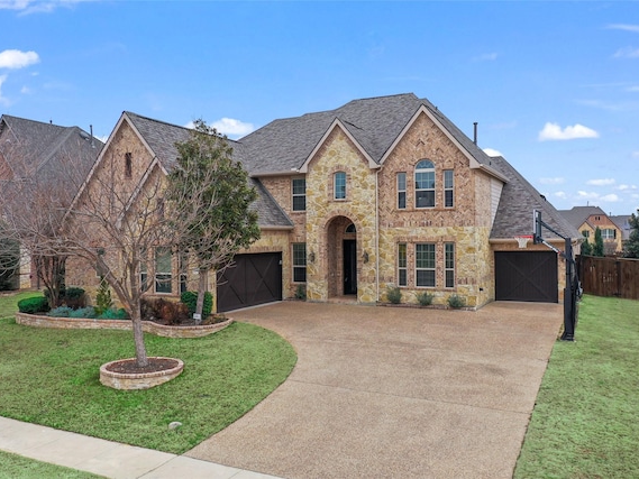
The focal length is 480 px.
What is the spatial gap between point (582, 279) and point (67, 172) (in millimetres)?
25194

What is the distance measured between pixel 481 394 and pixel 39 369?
33.5 ft

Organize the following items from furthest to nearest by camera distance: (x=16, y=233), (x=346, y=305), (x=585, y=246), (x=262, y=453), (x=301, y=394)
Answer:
(x=585, y=246)
(x=346, y=305)
(x=16, y=233)
(x=301, y=394)
(x=262, y=453)

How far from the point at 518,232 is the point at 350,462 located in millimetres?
17099

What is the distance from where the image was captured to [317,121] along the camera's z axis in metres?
26.7

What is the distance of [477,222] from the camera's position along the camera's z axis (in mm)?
19415

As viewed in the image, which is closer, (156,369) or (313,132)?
(156,369)

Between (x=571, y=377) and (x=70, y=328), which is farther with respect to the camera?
(x=70, y=328)

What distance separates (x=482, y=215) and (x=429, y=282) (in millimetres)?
3585

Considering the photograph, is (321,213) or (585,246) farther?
(585,246)

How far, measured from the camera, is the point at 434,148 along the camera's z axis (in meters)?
19.7

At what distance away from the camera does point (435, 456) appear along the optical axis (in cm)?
688

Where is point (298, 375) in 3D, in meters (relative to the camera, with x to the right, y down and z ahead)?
(-0.48, 3.02, 10.60)

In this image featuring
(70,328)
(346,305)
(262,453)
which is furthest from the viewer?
(346,305)

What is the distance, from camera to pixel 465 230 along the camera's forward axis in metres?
19.2

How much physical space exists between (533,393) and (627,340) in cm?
653

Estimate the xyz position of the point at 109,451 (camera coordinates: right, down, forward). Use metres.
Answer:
(-3.22, 3.26, 7.26)

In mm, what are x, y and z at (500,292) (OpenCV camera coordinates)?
(8279, 2416, 22068)

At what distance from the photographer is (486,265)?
68.7 feet

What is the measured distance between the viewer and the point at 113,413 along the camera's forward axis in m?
8.76

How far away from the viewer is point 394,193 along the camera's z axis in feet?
67.2

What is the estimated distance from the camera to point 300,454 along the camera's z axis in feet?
22.8

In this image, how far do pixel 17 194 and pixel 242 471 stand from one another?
49.0ft
